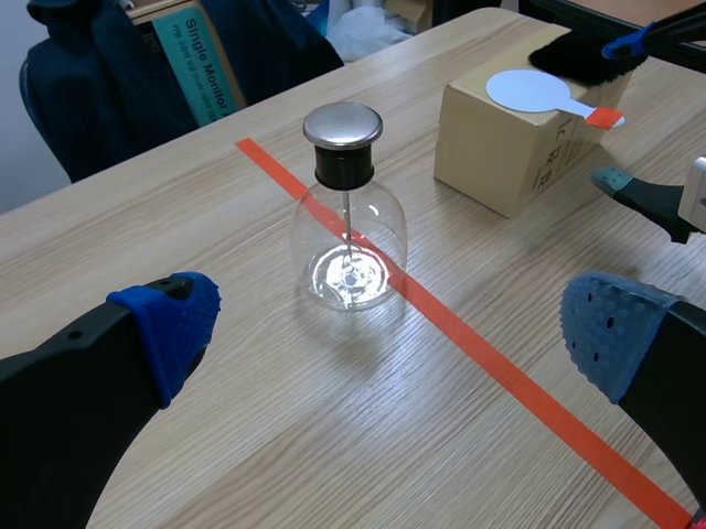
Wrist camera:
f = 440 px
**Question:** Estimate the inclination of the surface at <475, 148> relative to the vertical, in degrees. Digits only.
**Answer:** 2

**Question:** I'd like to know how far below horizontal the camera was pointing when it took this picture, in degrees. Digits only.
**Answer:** 51

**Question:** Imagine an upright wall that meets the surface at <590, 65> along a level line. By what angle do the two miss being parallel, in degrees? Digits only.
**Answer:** 80

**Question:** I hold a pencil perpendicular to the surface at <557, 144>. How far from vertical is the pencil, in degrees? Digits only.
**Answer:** 89

